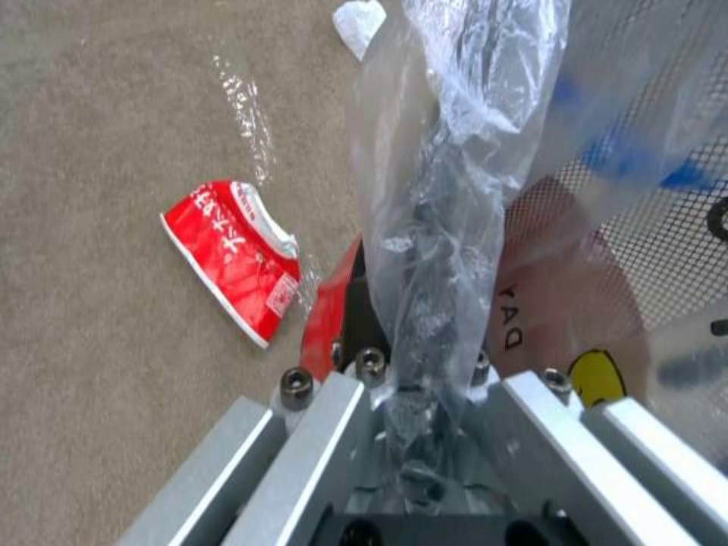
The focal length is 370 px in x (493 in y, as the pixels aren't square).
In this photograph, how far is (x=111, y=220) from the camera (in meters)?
0.428

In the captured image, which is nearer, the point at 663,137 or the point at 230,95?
the point at 663,137

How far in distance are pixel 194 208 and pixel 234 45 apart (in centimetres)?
21.3

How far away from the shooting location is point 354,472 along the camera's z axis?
8.4 centimetres

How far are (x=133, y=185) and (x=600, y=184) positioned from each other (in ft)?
1.562

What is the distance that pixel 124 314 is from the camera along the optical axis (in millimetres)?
409

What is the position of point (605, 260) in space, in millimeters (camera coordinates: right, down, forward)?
(138, -5, 210)

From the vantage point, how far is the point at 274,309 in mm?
435

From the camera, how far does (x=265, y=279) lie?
0.435 meters

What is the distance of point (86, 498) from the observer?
362mm

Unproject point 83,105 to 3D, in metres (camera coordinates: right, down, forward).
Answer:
(-0.342, -0.154, 0.448)

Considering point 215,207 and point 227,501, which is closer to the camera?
point 227,501

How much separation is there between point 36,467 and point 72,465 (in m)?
0.029

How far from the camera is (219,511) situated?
68 mm

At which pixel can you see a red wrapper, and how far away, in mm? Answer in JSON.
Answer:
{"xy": [230, 258], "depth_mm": 433}

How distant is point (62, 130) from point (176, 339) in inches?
9.18

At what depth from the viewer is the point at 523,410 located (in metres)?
0.081

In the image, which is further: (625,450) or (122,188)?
(122,188)

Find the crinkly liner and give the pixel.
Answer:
(433,189)
